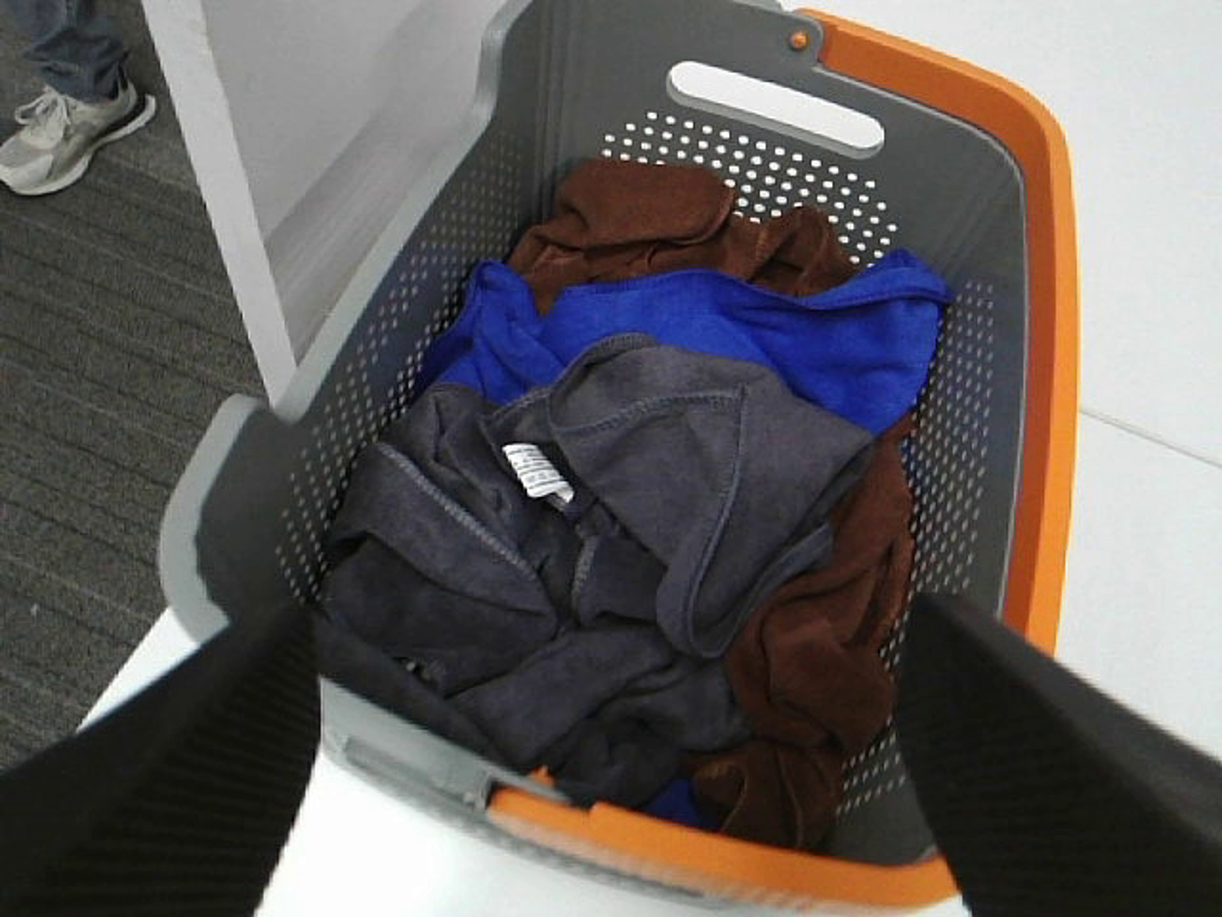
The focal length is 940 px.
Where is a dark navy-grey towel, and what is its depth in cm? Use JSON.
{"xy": [611, 516], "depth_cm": 42.5}
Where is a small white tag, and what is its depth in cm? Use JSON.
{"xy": [537, 470], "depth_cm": 40.4}
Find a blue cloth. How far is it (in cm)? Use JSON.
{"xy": [802, 335], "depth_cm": 50.7}
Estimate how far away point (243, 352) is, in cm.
141.2
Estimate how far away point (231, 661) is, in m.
0.098
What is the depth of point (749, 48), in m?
0.477
